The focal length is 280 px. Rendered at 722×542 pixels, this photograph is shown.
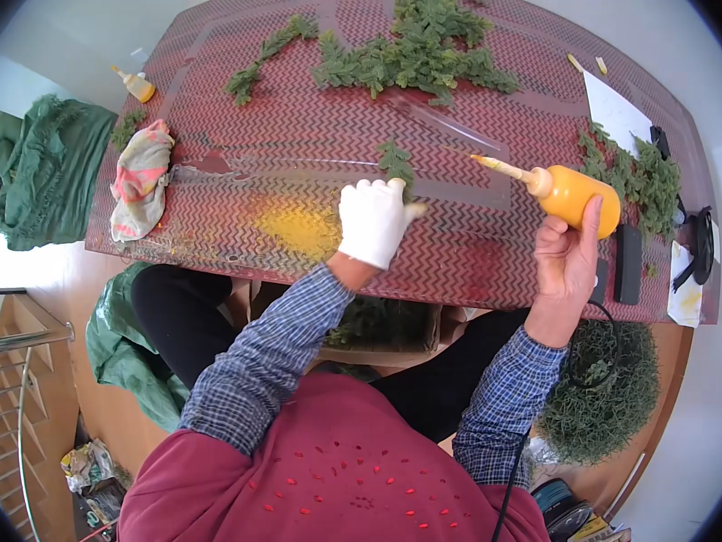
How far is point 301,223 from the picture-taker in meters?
0.429

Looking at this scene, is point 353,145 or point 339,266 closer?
point 339,266

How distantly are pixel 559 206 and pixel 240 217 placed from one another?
459 mm

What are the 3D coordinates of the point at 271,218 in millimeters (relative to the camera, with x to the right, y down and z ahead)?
(-145, -86, 434)

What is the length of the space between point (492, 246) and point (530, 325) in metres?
0.175

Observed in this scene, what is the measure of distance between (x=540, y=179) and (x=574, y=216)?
0.055m

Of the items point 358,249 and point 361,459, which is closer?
point 361,459

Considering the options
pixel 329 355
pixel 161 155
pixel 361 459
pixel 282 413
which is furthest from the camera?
pixel 329 355

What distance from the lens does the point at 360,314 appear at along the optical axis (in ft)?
2.090

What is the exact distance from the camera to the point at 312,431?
28.0cm

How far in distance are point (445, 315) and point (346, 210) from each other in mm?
492

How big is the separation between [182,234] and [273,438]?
0.405 m

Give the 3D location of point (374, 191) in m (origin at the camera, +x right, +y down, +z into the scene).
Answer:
(0.017, -0.100, 0.340)

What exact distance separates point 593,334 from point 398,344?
2.236ft

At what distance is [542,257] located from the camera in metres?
0.254

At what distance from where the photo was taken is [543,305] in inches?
9.61

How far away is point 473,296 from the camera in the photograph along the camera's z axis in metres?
0.404

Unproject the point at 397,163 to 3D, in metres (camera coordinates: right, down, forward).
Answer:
(0.057, -0.166, 0.404)

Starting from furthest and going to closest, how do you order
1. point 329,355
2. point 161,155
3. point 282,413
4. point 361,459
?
1. point 329,355
2. point 161,155
3. point 282,413
4. point 361,459

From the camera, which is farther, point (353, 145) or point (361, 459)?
point (353, 145)

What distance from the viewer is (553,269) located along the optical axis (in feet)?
0.783

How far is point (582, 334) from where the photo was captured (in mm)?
687

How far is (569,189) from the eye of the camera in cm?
20.6
